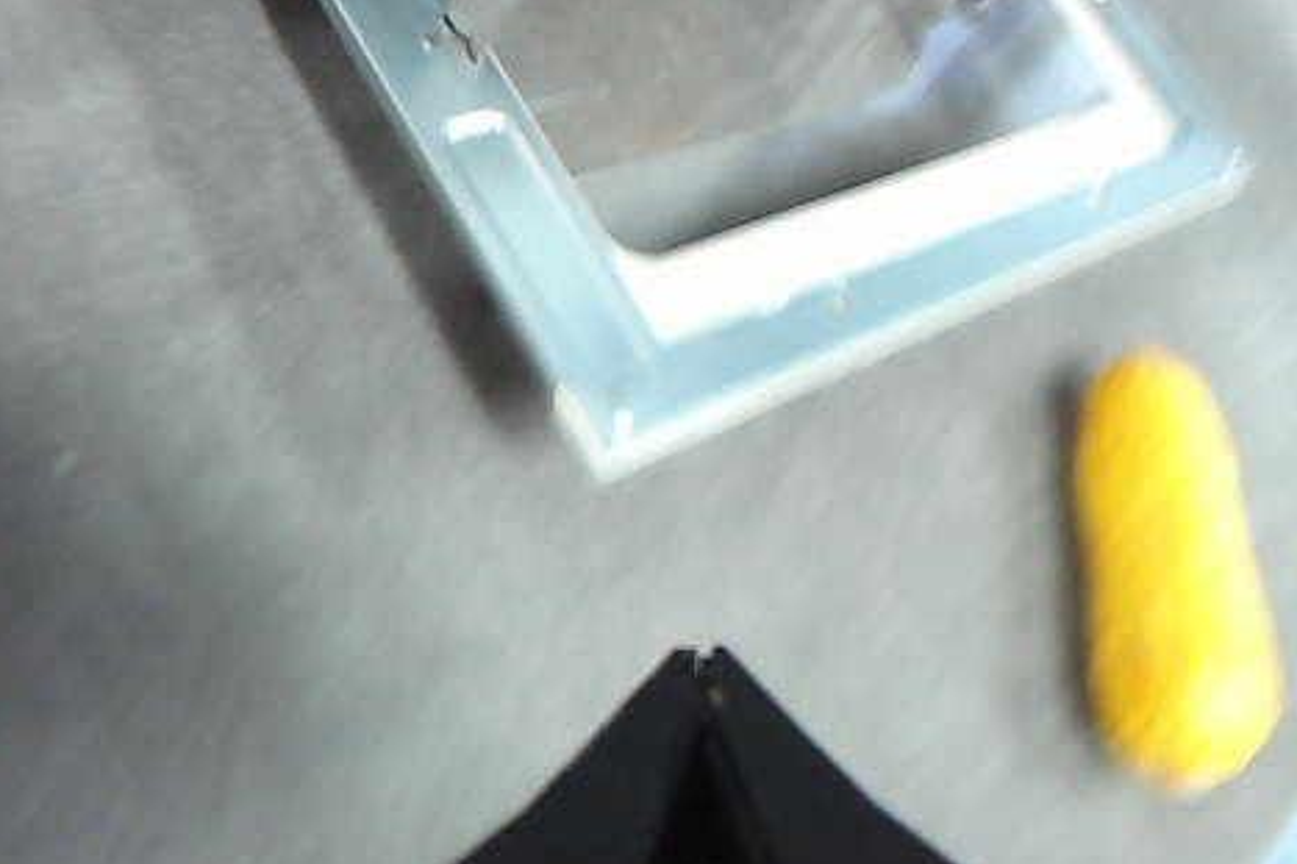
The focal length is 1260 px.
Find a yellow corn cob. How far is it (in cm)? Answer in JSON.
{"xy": [1187, 670], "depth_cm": 34.1}
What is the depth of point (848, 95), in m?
0.420
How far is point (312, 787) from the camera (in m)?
0.254
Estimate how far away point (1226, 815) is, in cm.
38.1
